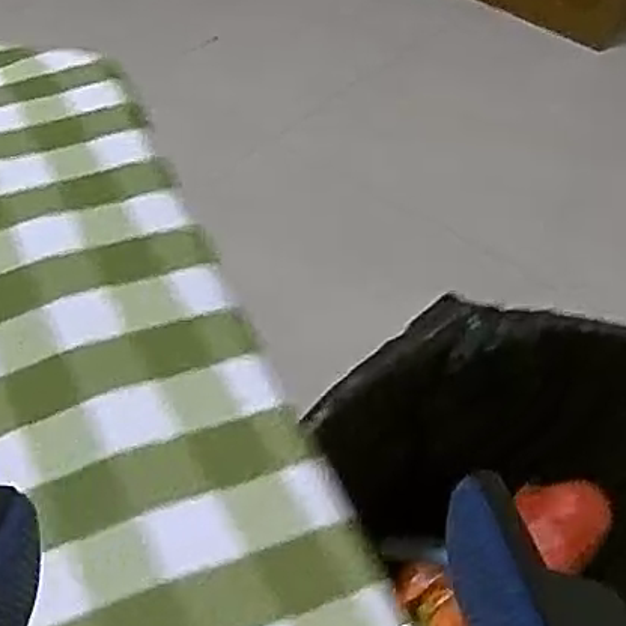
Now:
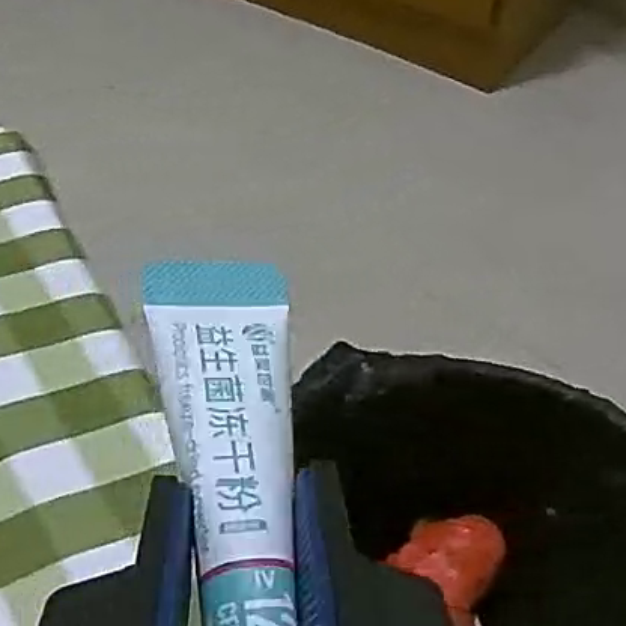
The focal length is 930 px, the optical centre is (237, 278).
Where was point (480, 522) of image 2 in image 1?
[587, 489]
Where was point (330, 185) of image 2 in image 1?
[437, 140]
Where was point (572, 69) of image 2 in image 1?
out of view
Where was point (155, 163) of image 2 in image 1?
[260, 114]
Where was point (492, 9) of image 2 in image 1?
out of view
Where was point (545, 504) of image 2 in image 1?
out of view
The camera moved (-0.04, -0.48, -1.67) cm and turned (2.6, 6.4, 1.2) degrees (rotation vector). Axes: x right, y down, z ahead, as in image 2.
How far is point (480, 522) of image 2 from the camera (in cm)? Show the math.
In image 1: (587, 489)
Lens distortion: too large to triangulate
Estimated depth ≈ 36.5 cm
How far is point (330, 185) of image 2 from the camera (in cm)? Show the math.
In image 1: (437, 140)
Lens distortion: small
Corrected for the turn = (437, 140) rotated by (-2.6, -6.4, -1.2) degrees = (327, 182)
Disparity in x = 327 - 330 = -3 px, too small to triangulate
Estimated depth ≈ 121.7 cm
